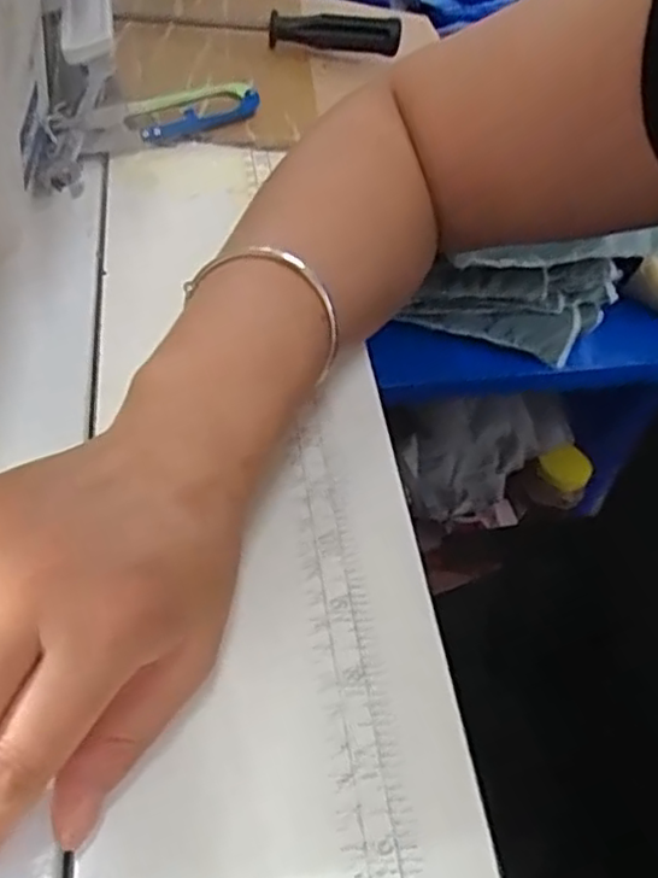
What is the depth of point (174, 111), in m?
0.44
